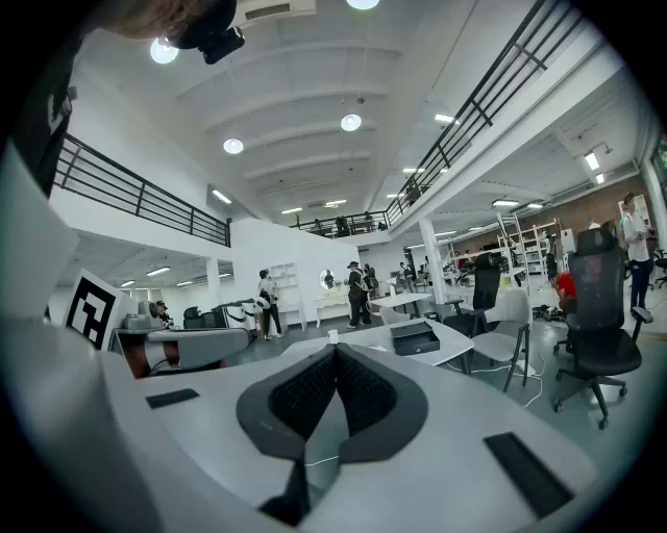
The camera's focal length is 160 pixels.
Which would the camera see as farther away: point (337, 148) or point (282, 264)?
Point (337, 148)
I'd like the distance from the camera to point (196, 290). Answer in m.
5.83 m
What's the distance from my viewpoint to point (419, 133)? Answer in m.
4.31 m
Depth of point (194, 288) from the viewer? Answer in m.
5.82 m
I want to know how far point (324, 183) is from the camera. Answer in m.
7.60 m
